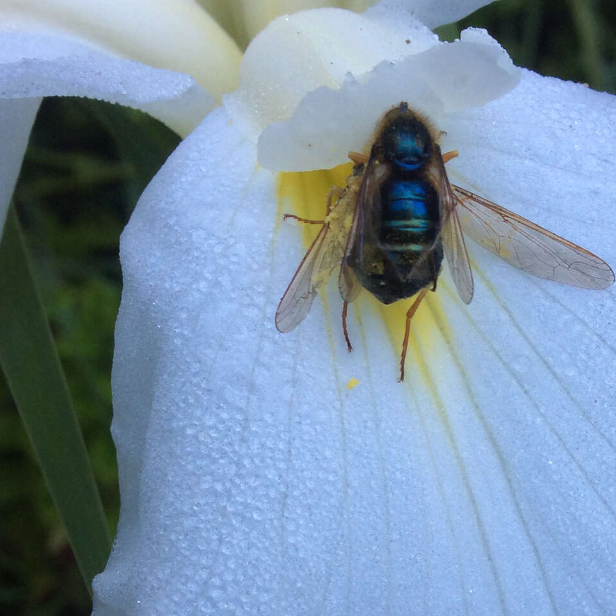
Question: check: width of the fly at column 419, row 231 < 40 millimetres? (Y/N)
Answer: Y

